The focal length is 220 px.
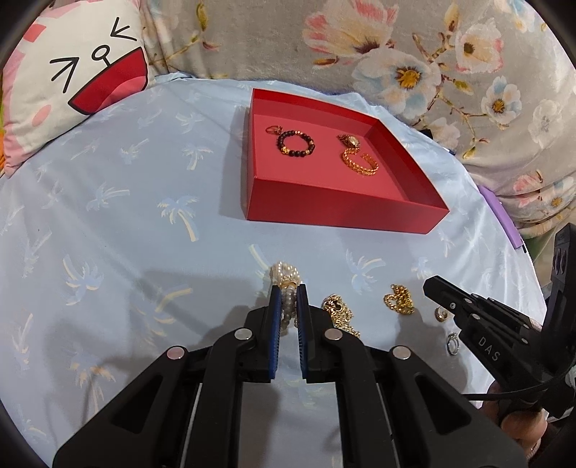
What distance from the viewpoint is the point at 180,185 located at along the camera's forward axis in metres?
0.199

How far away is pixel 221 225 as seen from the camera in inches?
7.23

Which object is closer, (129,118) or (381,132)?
(129,118)

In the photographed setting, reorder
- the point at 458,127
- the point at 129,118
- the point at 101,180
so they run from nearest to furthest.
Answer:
the point at 101,180 → the point at 129,118 → the point at 458,127

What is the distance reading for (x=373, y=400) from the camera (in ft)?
0.136

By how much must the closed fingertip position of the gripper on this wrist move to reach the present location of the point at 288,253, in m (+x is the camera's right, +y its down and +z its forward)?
(0.000, -0.018, 0.054)

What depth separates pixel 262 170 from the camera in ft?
0.796

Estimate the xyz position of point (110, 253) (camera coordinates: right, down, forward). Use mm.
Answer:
(-142, 16, 135)

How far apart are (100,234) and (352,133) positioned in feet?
1.375

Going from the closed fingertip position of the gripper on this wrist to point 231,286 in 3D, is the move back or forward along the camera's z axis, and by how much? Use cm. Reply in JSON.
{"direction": "forward", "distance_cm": 2.3}

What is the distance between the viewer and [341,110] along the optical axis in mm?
341

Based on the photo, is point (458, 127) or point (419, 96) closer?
point (419, 96)

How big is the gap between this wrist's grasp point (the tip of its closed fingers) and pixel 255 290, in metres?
0.036

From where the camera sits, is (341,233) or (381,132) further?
(381,132)

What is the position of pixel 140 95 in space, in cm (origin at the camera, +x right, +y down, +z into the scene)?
(-26.8, -25.0, 27.6)

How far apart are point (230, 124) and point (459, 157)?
66.3 cm

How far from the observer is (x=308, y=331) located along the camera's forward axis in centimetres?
7.7

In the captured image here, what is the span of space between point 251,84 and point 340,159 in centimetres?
26.6

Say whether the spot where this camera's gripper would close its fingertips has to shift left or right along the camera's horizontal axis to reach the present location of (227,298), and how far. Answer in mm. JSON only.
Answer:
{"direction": "left", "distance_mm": 42}

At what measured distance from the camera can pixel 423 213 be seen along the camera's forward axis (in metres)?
0.219

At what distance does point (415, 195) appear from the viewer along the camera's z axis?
28.2 centimetres

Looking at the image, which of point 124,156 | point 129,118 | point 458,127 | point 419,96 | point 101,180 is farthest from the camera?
point 458,127

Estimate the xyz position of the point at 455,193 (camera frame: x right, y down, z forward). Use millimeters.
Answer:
(367, -88, 380)

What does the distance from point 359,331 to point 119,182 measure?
26.8cm

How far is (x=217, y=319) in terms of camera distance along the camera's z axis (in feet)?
0.444

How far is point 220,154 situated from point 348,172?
0.562 feet

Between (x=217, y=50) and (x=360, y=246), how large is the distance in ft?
1.598
